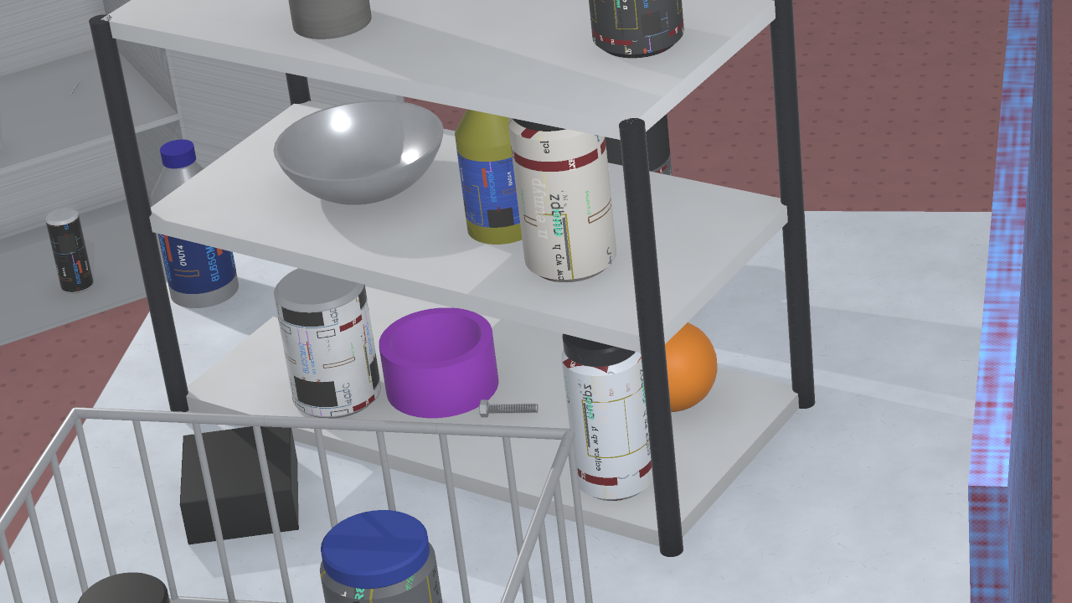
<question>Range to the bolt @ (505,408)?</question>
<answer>2.11 metres</answer>
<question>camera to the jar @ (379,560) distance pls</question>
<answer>1.78 metres</answer>
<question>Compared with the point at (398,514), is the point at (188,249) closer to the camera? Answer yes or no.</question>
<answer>No</answer>
